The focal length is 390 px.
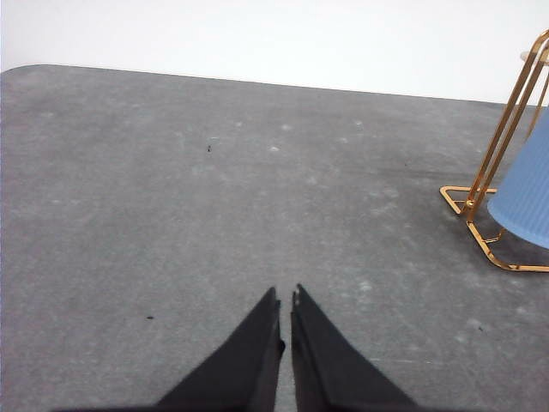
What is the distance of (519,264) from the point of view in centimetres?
32.8

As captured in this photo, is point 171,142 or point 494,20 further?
point 494,20

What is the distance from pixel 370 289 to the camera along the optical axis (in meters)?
0.289

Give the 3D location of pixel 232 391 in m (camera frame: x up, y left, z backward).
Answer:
(-0.034, 0.010, -0.072)

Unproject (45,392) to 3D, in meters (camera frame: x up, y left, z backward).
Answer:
(-0.098, 0.125, -0.203)

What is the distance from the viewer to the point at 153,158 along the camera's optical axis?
1.403 feet

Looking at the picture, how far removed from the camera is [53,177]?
1.237 feet

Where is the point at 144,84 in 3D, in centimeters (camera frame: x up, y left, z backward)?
(19.5, 22.8, -63.2)

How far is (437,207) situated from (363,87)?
0.375 meters

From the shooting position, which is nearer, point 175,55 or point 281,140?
point 281,140

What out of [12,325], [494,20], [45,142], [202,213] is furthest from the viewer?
[494,20]

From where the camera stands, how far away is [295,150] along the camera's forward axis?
48.0cm

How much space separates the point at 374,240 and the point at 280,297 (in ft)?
0.781

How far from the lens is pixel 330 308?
269 millimetres

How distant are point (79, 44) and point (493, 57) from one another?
0.707 meters

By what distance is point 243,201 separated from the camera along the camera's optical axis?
0.373 meters

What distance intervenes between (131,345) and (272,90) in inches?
20.76

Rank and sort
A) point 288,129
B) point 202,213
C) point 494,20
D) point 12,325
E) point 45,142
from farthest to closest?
point 494,20, point 288,129, point 45,142, point 202,213, point 12,325

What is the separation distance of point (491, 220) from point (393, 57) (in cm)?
39.8

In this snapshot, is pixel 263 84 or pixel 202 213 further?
pixel 263 84

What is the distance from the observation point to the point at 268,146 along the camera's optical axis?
48.2cm

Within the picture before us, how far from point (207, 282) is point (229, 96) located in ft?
1.365

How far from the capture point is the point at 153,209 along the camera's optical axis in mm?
349
